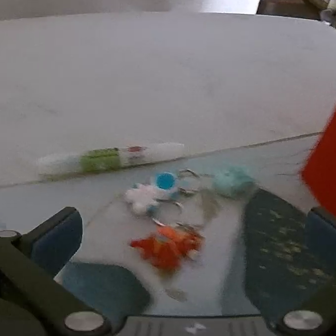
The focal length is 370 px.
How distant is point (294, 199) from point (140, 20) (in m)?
0.349

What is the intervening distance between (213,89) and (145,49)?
4.37 inches

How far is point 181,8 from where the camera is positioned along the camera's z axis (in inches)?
49.18

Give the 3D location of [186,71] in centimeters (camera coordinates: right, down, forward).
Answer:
(2.2, -12.0, 45.4)

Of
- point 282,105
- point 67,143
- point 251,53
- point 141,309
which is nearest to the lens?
point 141,309

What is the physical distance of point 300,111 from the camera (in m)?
0.434

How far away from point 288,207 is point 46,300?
11.94 inches

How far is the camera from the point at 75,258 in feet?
0.924

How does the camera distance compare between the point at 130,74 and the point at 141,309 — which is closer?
the point at 141,309

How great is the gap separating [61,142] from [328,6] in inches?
103.16

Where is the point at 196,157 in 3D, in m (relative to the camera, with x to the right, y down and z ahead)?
(0.028, -0.010, 0.366)

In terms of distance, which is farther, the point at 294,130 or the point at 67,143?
the point at 294,130

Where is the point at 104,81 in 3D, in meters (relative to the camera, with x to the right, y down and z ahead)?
(-0.075, -0.100, 0.423)

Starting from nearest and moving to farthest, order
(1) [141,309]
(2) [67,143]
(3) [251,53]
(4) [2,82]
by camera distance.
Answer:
1. (1) [141,309]
2. (2) [67,143]
3. (4) [2,82]
4. (3) [251,53]

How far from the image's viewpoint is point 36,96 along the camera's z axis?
0.390m

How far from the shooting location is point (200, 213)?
0.323m

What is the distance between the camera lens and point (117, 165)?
0.335 meters

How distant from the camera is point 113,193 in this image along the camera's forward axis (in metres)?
0.326

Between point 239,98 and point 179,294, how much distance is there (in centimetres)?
25.5

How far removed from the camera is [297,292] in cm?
28.3

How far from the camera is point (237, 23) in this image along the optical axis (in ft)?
1.832

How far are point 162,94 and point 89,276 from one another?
0.230 metres

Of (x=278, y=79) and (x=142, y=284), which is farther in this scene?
(x=278, y=79)
